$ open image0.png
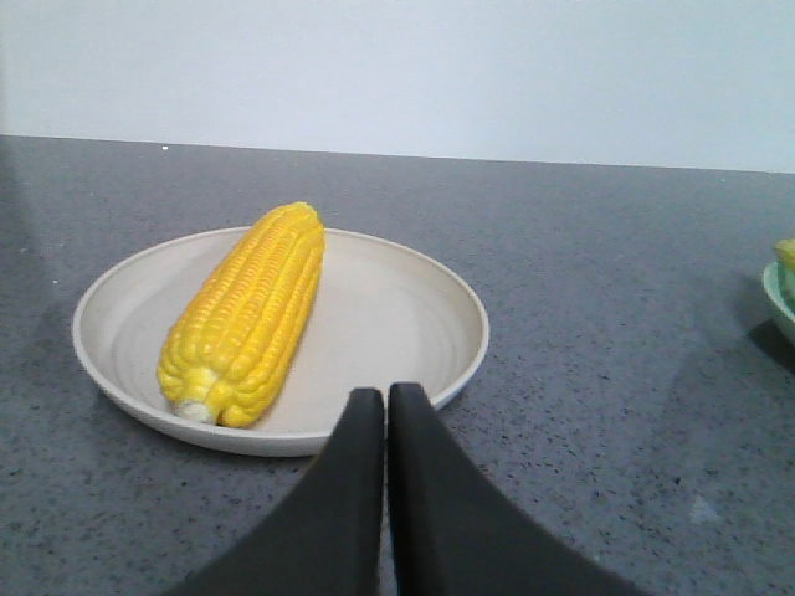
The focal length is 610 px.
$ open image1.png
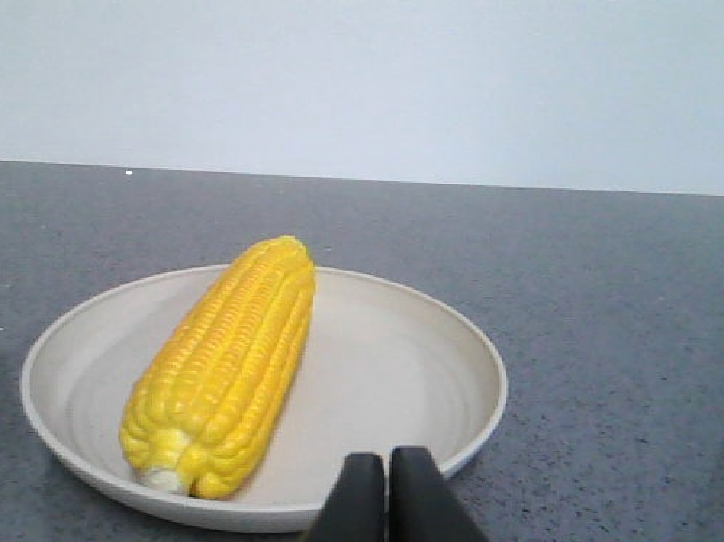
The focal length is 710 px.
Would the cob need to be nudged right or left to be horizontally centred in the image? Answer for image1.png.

Right

